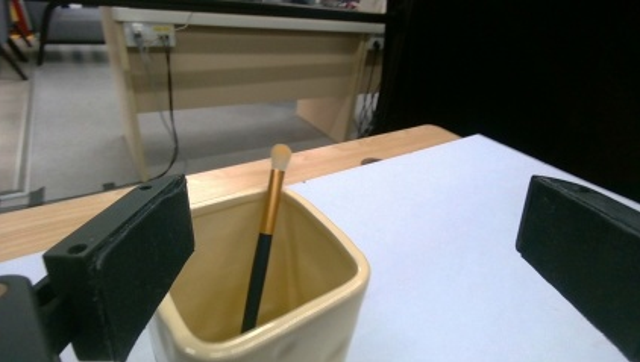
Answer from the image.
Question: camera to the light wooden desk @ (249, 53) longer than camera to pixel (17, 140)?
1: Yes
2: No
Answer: 2: No

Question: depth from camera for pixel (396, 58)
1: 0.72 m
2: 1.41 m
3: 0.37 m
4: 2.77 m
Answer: 2: 1.41 m

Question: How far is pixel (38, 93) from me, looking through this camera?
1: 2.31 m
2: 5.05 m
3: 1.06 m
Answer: 1: 2.31 m

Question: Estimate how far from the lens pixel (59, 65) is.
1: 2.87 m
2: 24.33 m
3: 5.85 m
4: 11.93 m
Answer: 1: 2.87 m

